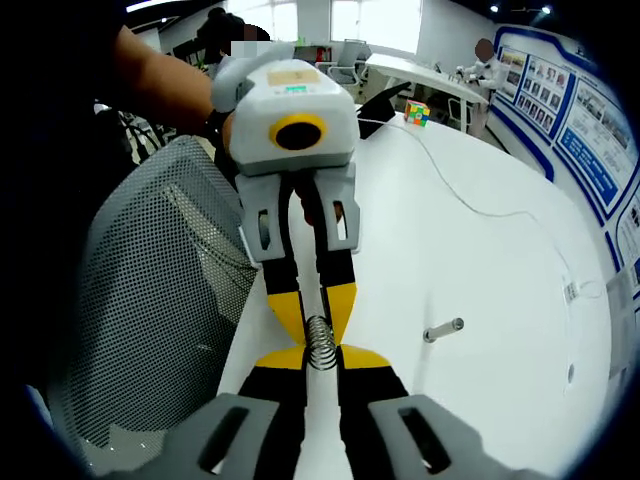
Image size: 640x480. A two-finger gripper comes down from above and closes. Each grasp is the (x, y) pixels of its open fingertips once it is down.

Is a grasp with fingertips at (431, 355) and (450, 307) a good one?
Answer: Yes

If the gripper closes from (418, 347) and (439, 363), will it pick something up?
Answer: No

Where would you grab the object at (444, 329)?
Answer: [[420, 327], [461, 333]]

